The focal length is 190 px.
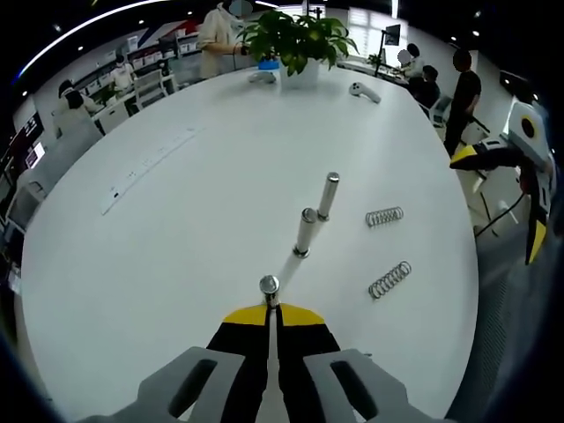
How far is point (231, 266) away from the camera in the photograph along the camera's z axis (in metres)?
0.171

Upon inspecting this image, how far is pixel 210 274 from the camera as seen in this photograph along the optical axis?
6.54 inches

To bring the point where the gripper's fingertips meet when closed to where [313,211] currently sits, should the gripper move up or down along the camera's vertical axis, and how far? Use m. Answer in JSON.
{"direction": "up", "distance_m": 0.064}

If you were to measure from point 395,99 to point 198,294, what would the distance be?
101.4 cm

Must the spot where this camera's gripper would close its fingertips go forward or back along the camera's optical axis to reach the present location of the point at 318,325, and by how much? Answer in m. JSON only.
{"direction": "back", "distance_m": 0.035}

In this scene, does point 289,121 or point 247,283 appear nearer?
point 247,283

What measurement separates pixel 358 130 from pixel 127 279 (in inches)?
18.63

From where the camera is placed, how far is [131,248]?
0.595 feet

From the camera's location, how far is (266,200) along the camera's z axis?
0.726ft

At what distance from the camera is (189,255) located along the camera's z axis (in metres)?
0.178

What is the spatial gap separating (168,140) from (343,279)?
424 millimetres

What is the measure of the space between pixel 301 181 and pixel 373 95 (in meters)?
0.567

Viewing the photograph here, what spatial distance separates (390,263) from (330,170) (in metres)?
0.153

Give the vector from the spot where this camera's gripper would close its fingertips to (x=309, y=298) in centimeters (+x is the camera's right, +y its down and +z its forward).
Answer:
(2.5, 1.1, 3.6)

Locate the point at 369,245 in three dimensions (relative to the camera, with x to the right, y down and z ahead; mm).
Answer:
(99, 29, 181)

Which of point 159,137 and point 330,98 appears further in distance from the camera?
point 330,98

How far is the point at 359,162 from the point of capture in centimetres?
26.8

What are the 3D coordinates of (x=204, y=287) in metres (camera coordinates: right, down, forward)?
(-0.068, 0.065, 0.158)

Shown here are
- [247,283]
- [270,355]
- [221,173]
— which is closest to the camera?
[270,355]

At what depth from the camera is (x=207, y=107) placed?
45.2 centimetres

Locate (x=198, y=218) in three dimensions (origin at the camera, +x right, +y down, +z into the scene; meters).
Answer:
(-0.092, -0.001, 0.207)

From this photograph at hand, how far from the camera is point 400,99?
0.643 m

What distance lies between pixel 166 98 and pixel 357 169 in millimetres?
944

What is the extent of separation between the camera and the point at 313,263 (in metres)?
0.172

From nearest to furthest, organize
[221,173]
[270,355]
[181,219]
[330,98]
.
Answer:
[270,355], [181,219], [221,173], [330,98]

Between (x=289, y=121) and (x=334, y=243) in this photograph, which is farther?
(x=289, y=121)

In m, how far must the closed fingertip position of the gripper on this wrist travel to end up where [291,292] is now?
0.042
